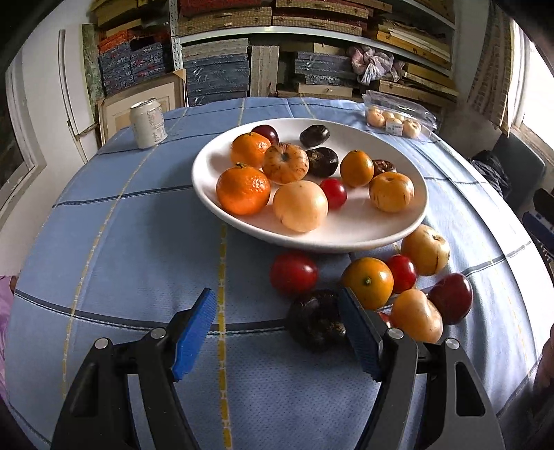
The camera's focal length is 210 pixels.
If the two objects were actually the same size, which would look smaller in the image, the red fruit located at (293, 275) or the dark fruit located at (324, 160)? The dark fruit.
Counting pixel rows from the top of the image, which of the red fruit located at (293, 275) or the dark fruit located at (324, 160) has the higher row index? The red fruit.
